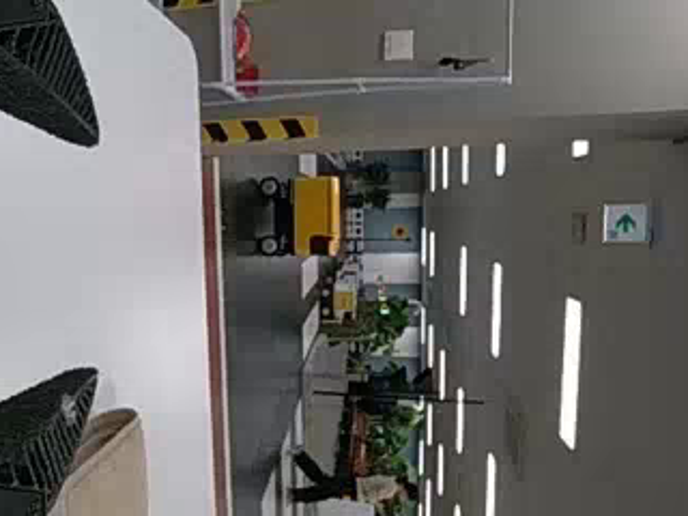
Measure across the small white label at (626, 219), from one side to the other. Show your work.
Actual span ≈ 22.1 cm
Opposite edges: (626, 205), (626, 241)
Span in the image = 241 − 205 = 36 px
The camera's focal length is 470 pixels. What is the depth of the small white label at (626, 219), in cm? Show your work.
Distance from the camera = focal length × actual span ÷ span in the image = 470 × 22.1 ÷ 36 = 288.5 cm
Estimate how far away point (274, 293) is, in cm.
501.1
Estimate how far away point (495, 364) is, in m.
6.414
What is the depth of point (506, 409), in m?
5.827
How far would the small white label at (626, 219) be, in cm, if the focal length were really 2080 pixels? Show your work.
Distance from the camera = focal length × actual span ÷ span in the image = 2080 × 22.1 ÷ 36 = 1276.9 cm
